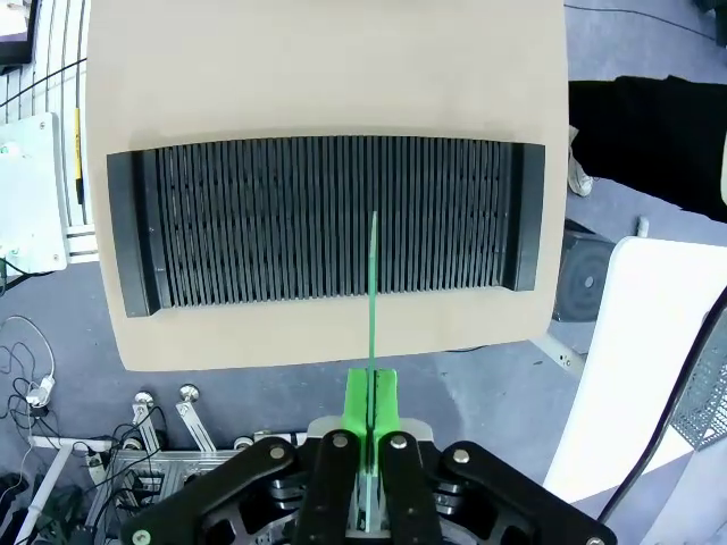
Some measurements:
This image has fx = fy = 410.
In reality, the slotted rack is 17.8 cm wide.
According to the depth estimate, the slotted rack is 41.8 cm from the camera.
